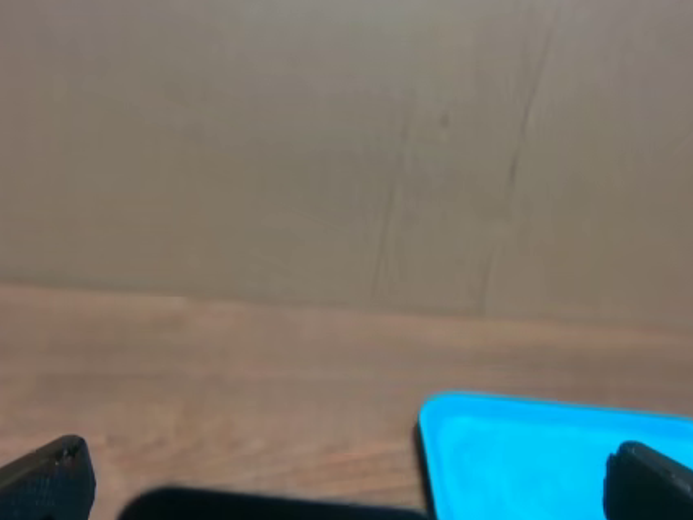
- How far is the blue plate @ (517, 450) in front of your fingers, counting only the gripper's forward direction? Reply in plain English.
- 26.6 centimeters ahead.
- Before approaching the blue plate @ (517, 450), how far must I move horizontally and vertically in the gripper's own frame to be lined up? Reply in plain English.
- It's 14.1 centimeters right and 25.5 centimeters down.
